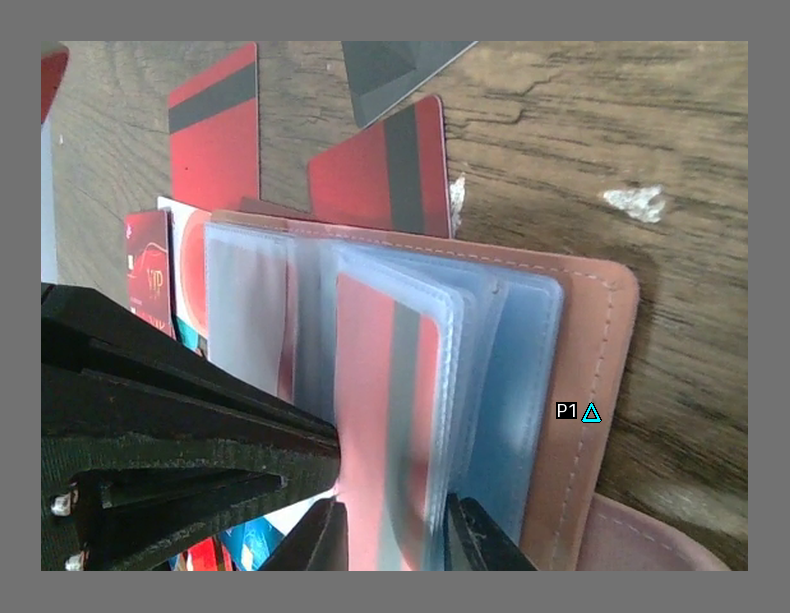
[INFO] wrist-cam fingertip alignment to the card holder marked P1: 3.3 cm to the right; 2.6 cm up.
